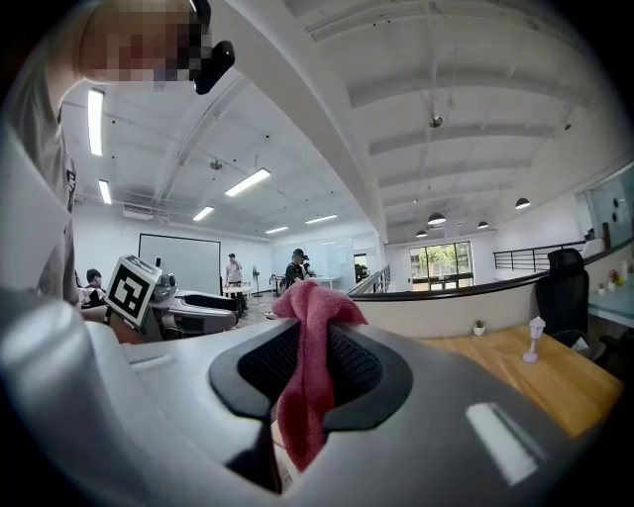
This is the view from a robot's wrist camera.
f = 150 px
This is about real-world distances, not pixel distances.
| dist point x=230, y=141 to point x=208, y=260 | 230 centimeters |
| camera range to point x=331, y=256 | 597 centimeters |
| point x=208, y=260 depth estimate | 204 centimeters |
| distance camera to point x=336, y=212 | 597 centimeters |
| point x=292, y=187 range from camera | 445 centimeters |
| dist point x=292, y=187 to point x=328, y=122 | 386 centimeters |
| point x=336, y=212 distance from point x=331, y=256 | 183 centimeters |
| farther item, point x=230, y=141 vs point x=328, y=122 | Point x=230, y=141 |
